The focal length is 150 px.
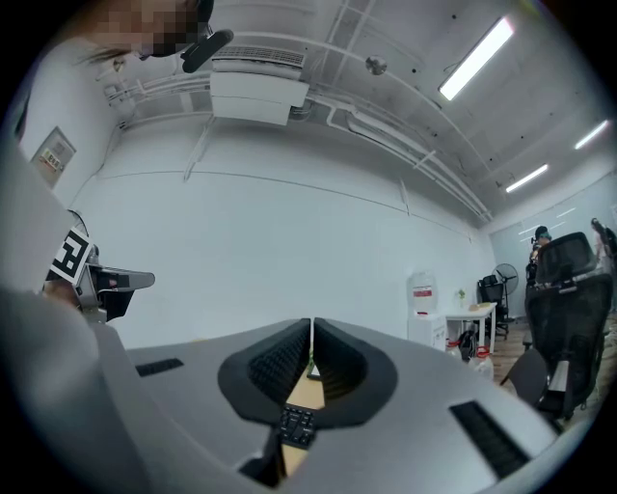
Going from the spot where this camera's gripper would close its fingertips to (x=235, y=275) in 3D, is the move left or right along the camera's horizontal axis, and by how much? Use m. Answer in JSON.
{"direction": "left", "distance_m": 0.530}

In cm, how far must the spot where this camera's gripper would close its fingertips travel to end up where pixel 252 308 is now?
99.4

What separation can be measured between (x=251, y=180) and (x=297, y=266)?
88.8 cm

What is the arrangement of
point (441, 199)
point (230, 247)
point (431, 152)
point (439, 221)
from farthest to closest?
1. point (441, 199)
2. point (439, 221)
3. point (431, 152)
4. point (230, 247)

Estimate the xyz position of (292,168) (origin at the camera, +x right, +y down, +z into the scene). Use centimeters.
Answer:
(-18.8, -82.3, 139.1)

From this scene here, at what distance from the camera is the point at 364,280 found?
1241mm

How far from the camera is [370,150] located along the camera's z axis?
1.952m

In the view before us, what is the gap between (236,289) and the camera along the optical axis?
94.1 centimetres

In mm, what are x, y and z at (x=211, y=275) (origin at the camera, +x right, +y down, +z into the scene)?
(-708, 197, 915)

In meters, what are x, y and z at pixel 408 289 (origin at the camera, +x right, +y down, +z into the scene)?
(1.031, 0.445, 1.346)

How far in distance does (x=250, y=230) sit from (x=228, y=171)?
67.1 cm

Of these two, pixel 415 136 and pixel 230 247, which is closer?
pixel 230 247

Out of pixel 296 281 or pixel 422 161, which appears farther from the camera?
pixel 422 161

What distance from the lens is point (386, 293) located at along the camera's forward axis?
126.2 cm

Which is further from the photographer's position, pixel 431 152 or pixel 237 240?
pixel 431 152

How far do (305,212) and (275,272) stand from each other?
0.580 metres

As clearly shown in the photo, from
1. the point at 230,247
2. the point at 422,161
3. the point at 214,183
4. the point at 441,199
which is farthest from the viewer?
the point at 441,199

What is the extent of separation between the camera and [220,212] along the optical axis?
1.055 m

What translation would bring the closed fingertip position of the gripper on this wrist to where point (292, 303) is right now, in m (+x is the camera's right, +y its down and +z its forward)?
(-0.126, 0.353, 0.916)

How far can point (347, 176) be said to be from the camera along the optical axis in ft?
5.197

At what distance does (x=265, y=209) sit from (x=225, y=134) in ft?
3.971

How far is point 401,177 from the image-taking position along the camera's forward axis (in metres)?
1.964

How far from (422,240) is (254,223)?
2018 mm

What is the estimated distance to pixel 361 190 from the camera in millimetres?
1572

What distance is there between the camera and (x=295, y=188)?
132.3 centimetres

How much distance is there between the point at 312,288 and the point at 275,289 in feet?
0.931

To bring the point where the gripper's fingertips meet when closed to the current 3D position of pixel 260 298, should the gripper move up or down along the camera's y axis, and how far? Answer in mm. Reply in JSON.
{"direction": "down", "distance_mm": 306}
